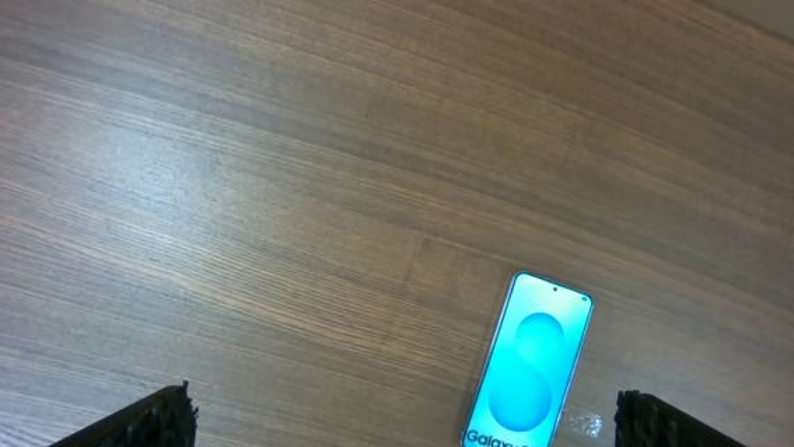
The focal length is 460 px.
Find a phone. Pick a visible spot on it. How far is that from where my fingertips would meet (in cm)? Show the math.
Where the fingertips would meet: at (409, 414), depth ≈ 9.5 cm
Phone: at (545, 314), depth ≈ 36.2 cm
Ahead = object depth − fingertip depth = 36.2 − 9.5 = 26.7 cm
Right of the fingertips ≈ 10.6 cm
Down from the fingertips ≈ 1.5 cm
Total distance = √(ahead² + right² + down²) = √(26.7² + 10.6² + 1.5²) = 28.8 cm
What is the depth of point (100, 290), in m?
0.325
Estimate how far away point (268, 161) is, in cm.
34.7
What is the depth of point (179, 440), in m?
0.091
